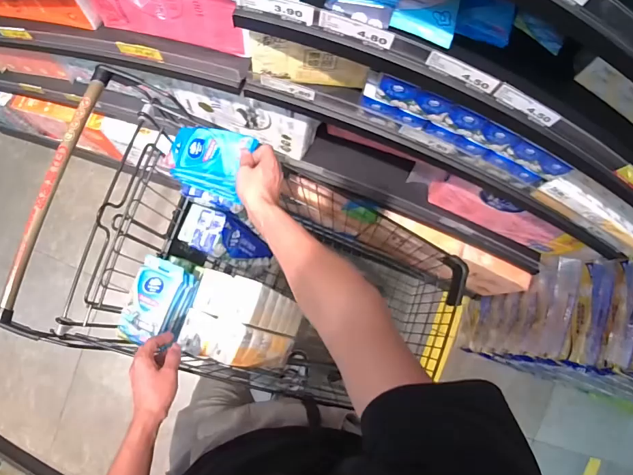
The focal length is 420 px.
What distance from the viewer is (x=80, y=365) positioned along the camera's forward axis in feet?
4.333

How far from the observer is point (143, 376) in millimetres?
498

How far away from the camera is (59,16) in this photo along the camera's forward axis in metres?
0.635

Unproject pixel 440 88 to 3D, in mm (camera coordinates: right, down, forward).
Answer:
(172, -199, 526)

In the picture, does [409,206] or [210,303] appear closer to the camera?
[210,303]

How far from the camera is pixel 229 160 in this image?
637 millimetres

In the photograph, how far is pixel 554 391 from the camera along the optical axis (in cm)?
146.6

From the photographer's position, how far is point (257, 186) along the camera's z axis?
571 millimetres

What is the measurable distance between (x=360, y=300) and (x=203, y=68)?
1.631 feet

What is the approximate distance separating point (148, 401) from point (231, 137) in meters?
0.417

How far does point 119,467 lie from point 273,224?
1.181 ft

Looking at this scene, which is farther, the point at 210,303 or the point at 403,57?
the point at 210,303

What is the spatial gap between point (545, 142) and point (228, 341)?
1.931ft

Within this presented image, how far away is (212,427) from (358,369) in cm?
39.7

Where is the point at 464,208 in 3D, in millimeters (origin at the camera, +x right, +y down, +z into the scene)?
(351, -71, 951)

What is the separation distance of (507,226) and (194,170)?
73.0cm

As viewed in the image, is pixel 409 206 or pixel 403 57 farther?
pixel 409 206

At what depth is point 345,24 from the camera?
18.20 inches

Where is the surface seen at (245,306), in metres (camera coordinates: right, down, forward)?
(-0.117, 0.114, 0.686)

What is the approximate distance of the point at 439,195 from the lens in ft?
3.129

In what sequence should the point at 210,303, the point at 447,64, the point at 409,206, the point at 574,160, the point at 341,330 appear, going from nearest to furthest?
the point at 341,330 < the point at 447,64 < the point at 574,160 < the point at 210,303 < the point at 409,206

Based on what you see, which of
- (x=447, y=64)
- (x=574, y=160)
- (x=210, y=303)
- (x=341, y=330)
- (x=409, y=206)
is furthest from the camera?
(x=409, y=206)

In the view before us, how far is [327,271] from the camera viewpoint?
44.8 centimetres
